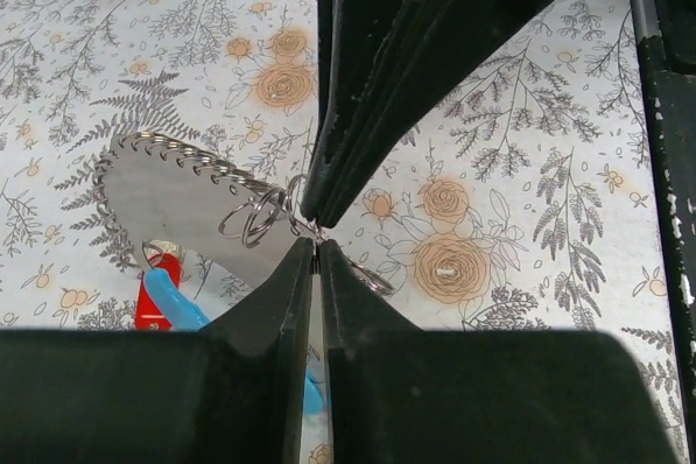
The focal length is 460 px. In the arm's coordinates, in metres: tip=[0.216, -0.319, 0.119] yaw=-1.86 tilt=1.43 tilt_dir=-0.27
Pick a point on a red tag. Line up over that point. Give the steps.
Red tag: pixel (148, 318)
Going straight down, the gripper lands at: (314, 246)
Gap right in the image ≈ -0.104 m
Gap up in the image ≈ 0.007 m (as if seen from straight overhead; perspective puts the point's pixel below the landing spot)
Image right, in the arm's axes = (cos(yaw), sin(yaw)) = (cos(-1.86), sin(-1.86)) = (-0.285, -0.958)
Image up, in the arm's axes = (-sin(yaw), cos(yaw)) = (0.958, -0.285)
Move = gap right · image right + gap up · image up = -0.104 · (-0.285, -0.958) + 0.007 · (0.958, -0.285) = (0.036, 0.098) m
New position = tip + move = (0.216, -0.319) + (0.036, 0.098) = (0.252, -0.221) m
Length of the move = √(0.036² + 0.098²) = 0.104 m
Lined up before moving (within 0.02 m)? 0.104 ≥ 0.02, so no
